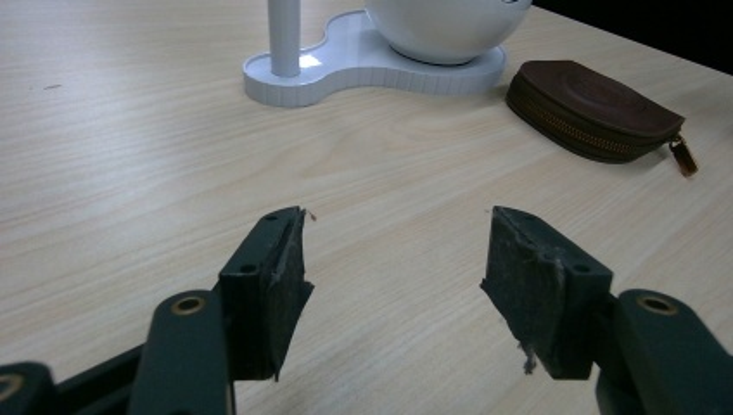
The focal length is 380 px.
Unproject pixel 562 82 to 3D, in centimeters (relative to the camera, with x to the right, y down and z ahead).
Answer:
(14.2, -9.1, 27.0)

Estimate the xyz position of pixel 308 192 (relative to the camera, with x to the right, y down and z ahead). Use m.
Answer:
(-0.029, -0.007, 0.186)

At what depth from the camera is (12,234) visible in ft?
0.478

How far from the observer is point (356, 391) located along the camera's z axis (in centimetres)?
11.9

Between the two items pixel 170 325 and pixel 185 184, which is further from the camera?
pixel 185 184

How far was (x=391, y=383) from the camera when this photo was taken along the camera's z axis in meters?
0.122

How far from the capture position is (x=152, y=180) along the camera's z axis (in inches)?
7.02

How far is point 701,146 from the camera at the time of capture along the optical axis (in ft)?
0.931

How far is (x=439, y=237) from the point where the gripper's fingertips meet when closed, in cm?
6.7

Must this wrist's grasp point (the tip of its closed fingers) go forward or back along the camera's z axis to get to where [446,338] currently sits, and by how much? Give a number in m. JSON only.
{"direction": "forward", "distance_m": 0.023}

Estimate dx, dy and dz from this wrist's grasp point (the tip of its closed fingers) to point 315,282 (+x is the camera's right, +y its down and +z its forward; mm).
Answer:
(-30, 22, 34)

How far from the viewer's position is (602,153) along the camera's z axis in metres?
0.241

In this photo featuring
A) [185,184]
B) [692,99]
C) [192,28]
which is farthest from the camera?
[692,99]

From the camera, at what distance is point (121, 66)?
0.259 metres

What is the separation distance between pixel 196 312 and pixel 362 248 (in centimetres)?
10.3

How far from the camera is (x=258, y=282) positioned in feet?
0.224

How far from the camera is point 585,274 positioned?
6.9 cm

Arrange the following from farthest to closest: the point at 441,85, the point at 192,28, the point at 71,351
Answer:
the point at 192,28
the point at 441,85
the point at 71,351

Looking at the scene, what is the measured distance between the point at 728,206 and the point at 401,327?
0.749ft

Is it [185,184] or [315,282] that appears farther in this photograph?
[185,184]

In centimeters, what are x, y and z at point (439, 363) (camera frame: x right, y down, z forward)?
(2.5, 5.4, 12.9)

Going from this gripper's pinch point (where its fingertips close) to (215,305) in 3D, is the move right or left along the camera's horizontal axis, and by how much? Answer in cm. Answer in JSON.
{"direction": "left", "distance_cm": 3.6}

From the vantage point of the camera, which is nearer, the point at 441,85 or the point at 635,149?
the point at 635,149

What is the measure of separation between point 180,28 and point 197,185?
22.0cm

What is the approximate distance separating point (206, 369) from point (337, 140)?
18.3 cm

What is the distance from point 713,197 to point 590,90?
10.1cm
